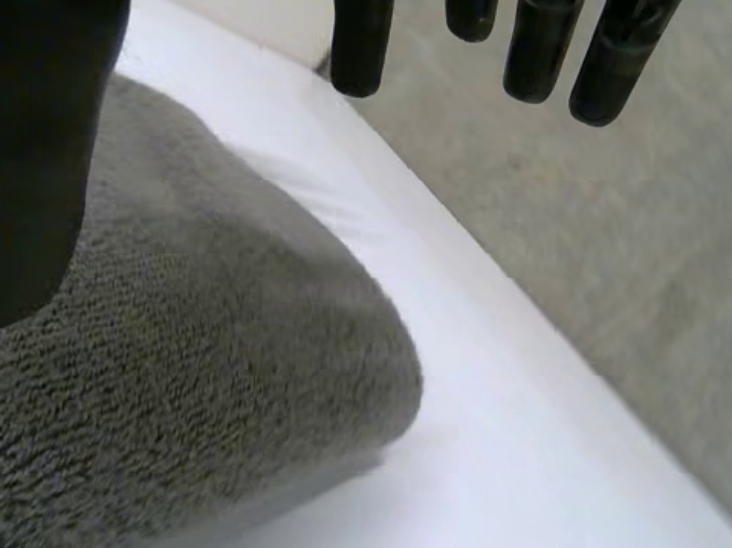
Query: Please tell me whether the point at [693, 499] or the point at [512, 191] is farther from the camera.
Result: point at [512, 191]
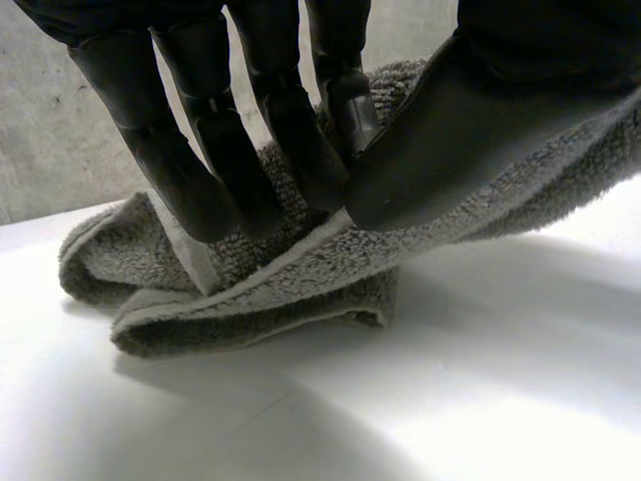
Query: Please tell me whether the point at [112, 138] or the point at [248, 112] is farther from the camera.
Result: point at [248, 112]
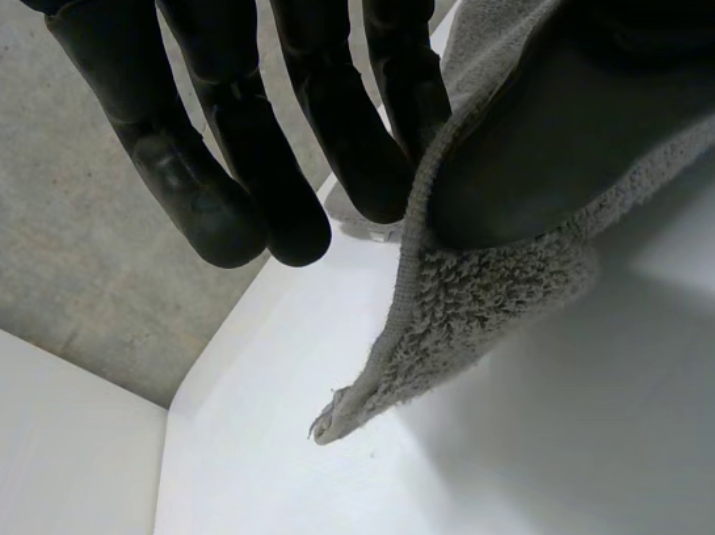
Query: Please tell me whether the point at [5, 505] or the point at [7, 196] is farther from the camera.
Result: point at [7, 196]
